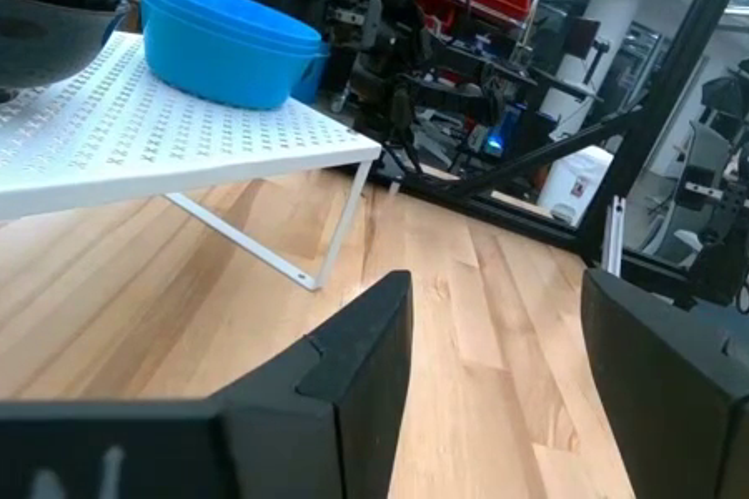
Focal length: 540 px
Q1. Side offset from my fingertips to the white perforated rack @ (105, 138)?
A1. The arm's lateral step to align the jaws with the white perforated rack @ (105, 138) is 17 centimeters left.

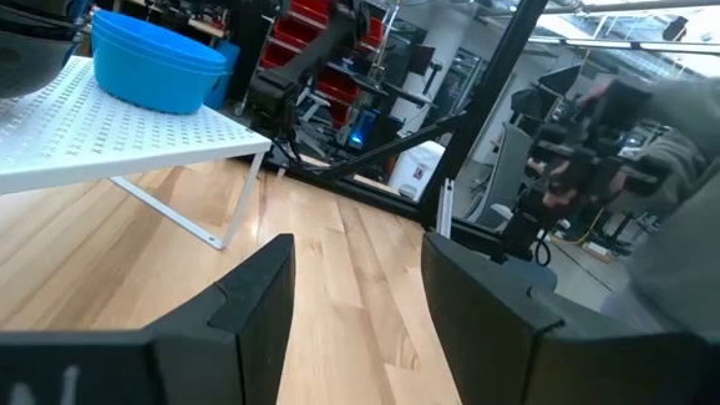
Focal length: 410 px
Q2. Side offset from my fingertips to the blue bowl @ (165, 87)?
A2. The arm's lateral step to align the jaws with the blue bowl @ (165, 87) is 15 centimeters left.

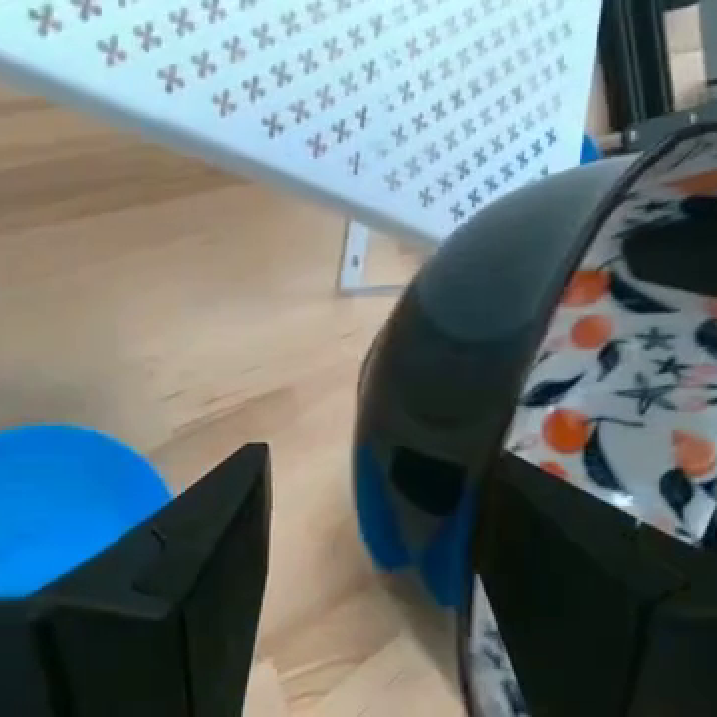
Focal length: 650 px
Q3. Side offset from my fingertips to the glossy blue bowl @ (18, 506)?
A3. The arm's lateral step to align the jaws with the glossy blue bowl @ (18, 506) is 14 centimeters left.

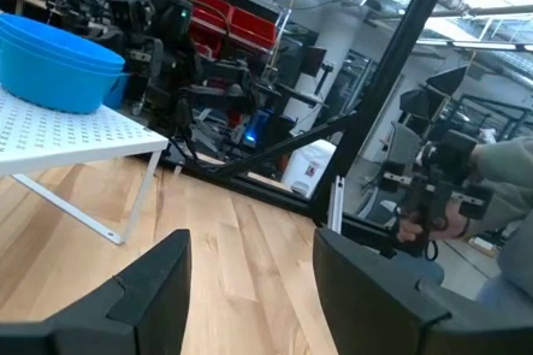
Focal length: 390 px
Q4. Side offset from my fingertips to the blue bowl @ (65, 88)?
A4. The arm's lateral step to align the jaws with the blue bowl @ (65, 88) is 15 centimeters left.

